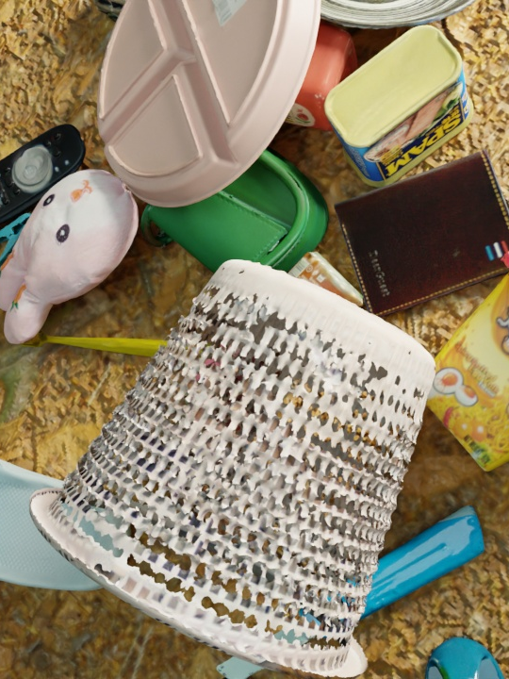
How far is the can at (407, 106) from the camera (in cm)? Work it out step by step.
Opposite edges: (344, 150), (462, 59)
Real size across the view ≈ 10.9 cm
Size in pixels = √((462 - 344)² + (150 - 59)²) = 149 px
Focal length ≈ 860 px
Distance from the camera = focal length · real size / size in pixels = 860 · 10.9 / 149 = 62.9 cm
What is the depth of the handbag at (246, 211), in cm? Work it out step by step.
Opposite edges: (155, 245), (305, 175)
Real size across the view ≈ 12.8 cm
Size in pixels = √((305 - 155)² + (245 - 175)²) = 166 px
Distance from the camera = focal length · real size / size in pixels = 860 · 12.8 / 166 = 66.3 cm
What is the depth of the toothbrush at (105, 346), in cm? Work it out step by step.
Opposite edges: (25, 342), (159, 347)
Real size across the view ≈ 10.9 cm
Size in pixels = √((159 - 25)² + (347 - 342)²) = 134 px
Distance from the camera = focal length · real size / size in pixels = 860 · 10.9 / 134 = 70.0 cm
